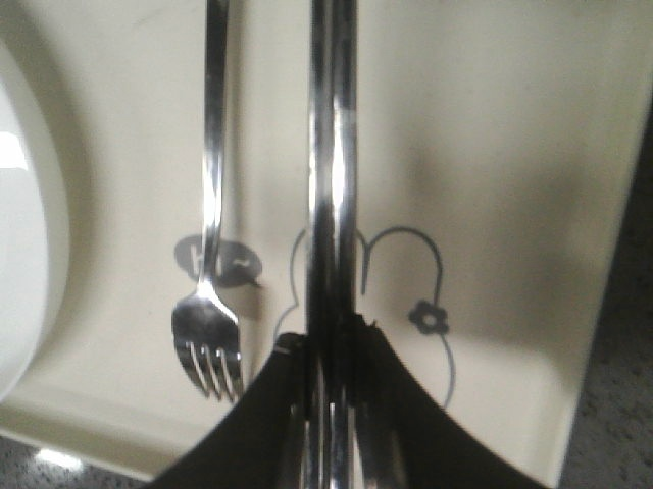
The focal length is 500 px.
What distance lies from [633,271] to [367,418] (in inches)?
3.56

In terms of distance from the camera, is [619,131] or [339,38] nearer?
[339,38]

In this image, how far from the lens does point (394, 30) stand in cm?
13.7

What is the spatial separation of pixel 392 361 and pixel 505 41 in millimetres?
88

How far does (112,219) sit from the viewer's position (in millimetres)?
178

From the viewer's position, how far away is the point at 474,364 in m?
0.155

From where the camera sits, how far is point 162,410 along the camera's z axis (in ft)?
0.640

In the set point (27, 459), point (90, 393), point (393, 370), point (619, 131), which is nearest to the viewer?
point (393, 370)

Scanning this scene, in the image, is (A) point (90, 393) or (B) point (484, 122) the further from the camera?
(A) point (90, 393)

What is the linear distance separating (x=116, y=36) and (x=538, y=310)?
153 millimetres

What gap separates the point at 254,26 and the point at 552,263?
109mm

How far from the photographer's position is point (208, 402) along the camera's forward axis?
0.617 feet

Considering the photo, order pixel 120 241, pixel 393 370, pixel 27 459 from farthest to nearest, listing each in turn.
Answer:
pixel 27 459 → pixel 120 241 → pixel 393 370

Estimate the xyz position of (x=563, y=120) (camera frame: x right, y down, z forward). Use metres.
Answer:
(0.062, -0.029, 0.131)

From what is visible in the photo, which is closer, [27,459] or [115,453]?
[115,453]

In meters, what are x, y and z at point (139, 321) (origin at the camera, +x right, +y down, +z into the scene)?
(-0.068, 0.033, 0.187)

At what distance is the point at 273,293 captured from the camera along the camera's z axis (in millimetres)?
168

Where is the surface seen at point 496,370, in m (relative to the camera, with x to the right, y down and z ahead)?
(0.053, 0.042, 0.153)

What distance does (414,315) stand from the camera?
0.513ft

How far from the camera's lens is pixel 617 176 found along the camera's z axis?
131 millimetres

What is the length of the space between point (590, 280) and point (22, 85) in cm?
17.8

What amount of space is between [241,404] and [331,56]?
67mm

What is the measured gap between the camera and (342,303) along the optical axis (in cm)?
11.3
